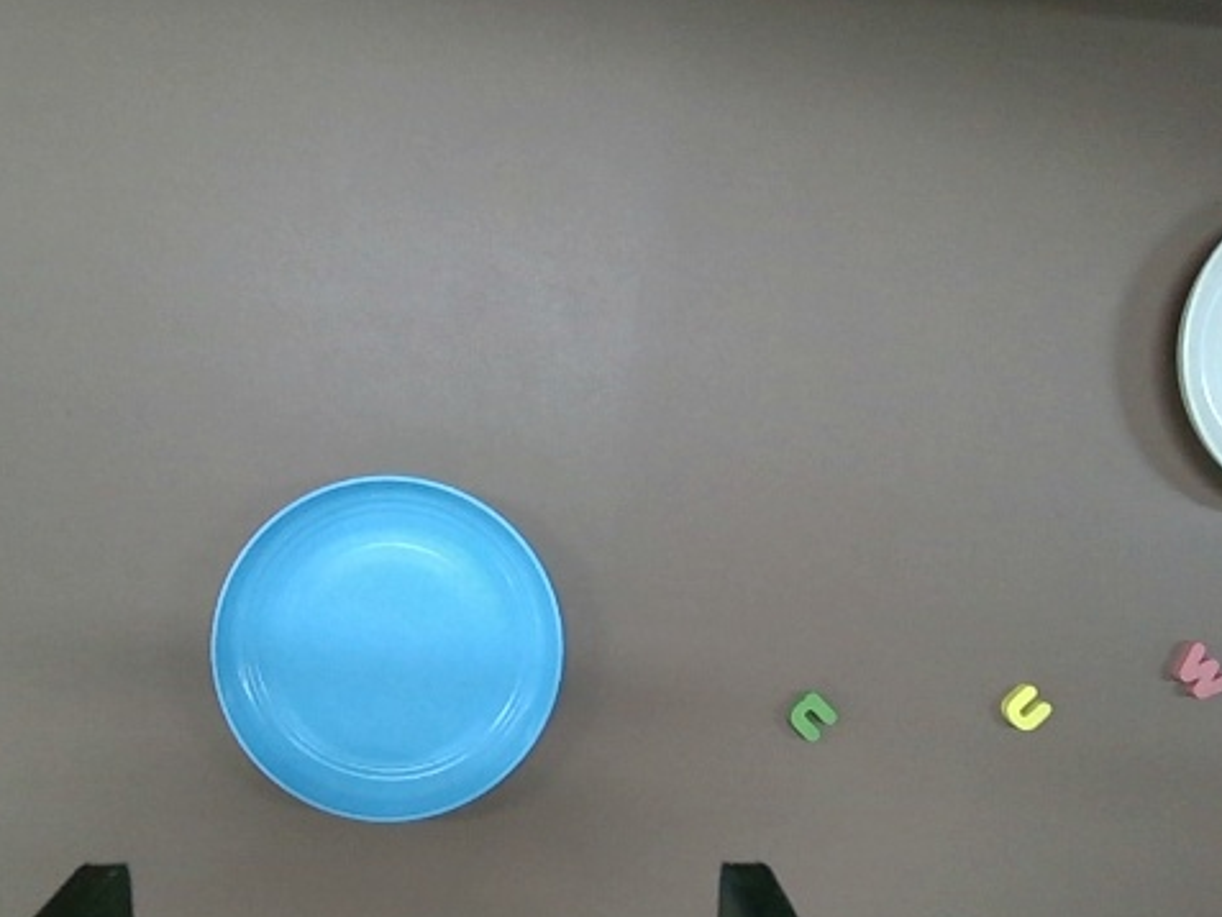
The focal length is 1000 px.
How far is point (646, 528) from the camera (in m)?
0.59
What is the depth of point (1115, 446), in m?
0.60
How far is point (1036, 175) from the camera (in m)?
0.59
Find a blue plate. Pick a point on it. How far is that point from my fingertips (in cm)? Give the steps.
Where the fingertips would meet: pixel (429, 883), depth ≈ 16.4 cm
Blue plate: pixel (388, 646), depth ≈ 58.0 cm
Forward = object depth - fingertip depth = 58.0 - 16.4 = 41.6 cm
Right of the fingertips ≈ -5.0 cm
Down from the fingertips ≈ 1.8 cm
Straight-line distance = sqrt(forward^2 + right^2 + down^2) = sqrt(41.6^2 + (-5.0)^2 + 1.8^2) = 41.9 cm
